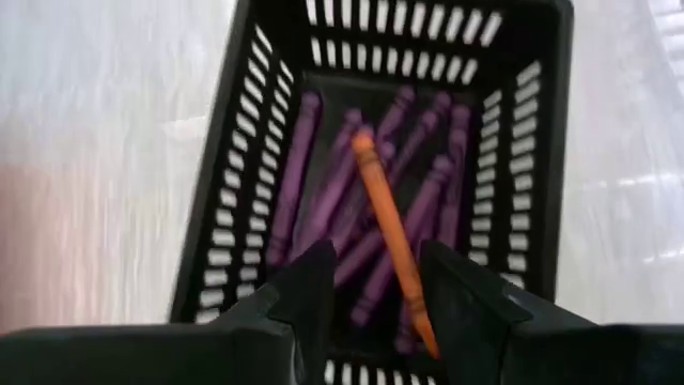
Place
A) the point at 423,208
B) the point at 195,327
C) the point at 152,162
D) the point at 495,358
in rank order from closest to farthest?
1. the point at 195,327
2. the point at 495,358
3. the point at 423,208
4. the point at 152,162

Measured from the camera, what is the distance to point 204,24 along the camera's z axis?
0.595 feet

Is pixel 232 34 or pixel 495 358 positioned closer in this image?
pixel 495 358

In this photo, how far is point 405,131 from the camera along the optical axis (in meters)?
0.162

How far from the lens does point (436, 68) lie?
0.499 ft

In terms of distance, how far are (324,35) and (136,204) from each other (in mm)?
118

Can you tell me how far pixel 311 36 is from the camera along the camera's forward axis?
0.487 ft

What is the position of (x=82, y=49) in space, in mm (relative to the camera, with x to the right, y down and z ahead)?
(-139, -77, 182)

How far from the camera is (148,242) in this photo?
0.162 metres

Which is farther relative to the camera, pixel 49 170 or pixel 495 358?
pixel 49 170

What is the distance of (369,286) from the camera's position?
0.488 feet

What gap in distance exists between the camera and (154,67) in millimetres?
178

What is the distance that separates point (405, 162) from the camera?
15.8cm

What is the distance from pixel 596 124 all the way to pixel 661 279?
0.244 ft

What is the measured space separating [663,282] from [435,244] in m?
0.126

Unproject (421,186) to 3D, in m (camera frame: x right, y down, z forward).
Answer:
(0.034, -0.004, 0.153)

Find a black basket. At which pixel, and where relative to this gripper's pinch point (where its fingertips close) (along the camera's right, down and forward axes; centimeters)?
(218, 231), offset (-5.4, -0.7, 1.0)

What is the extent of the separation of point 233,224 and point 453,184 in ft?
0.306
